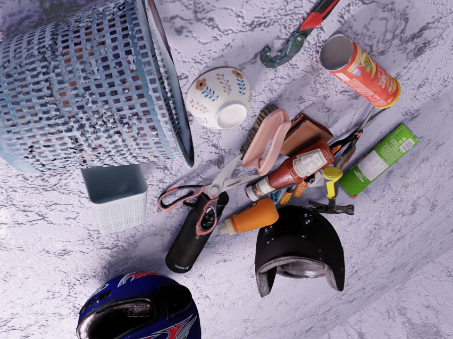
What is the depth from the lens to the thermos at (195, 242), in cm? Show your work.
Opposite edges: (224, 191), (181, 273)
Physical size parallel to the image plane ≈ 20.7 cm
Size in the image = √((224 - 181)² + (273 - 191)²) = 93 px
Focal length ≈ 430 px
Distance from the camera = focal length · physical size / size in the image = 430 · 20.7 / 93 = 95.7 cm
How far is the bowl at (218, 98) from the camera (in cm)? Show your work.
Opposite edges: (186, 98), (252, 98)
Physical size parallel to the image plane ≈ 11.1 cm
Size in the image = 252 - 186 = 66 px
Distance from the camera = focal length · physical size / size in the image = 430 · 11.1 / 66 = 72.3 cm
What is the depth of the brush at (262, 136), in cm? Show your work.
Opposite edges: (284, 109), (257, 173)
Physical size parallel to the image plane ≈ 13.5 cm
Size in the image = √((284 - 257)² + (173 - 109)²) = 69 px
Distance from the camera = focal length · physical size / size in the image = 430 · 13.5 / 69 = 84.1 cm
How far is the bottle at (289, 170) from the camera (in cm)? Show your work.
Opposite edges: (248, 197), (330, 148)
Physical size parallel to the image plane ≈ 20.9 cm
Size in the image = √((330 - 248)² + (197 - 148)²) = 96 px
Distance from the camera = focal length · physical size / size in the image = 430 · 20.9 / 96 = 93.6 cm
